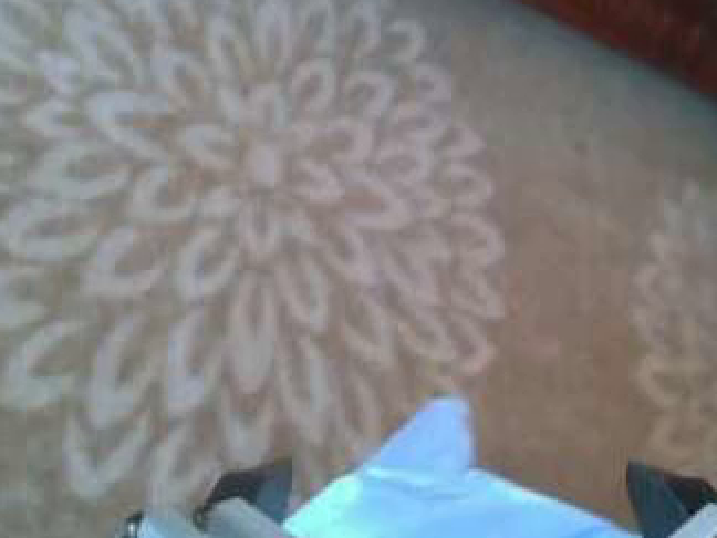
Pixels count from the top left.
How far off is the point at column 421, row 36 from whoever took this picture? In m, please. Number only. 0.706
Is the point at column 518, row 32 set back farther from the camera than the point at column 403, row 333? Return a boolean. true
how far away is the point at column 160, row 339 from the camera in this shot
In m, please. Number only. 0.497
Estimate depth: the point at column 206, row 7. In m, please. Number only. 0.602
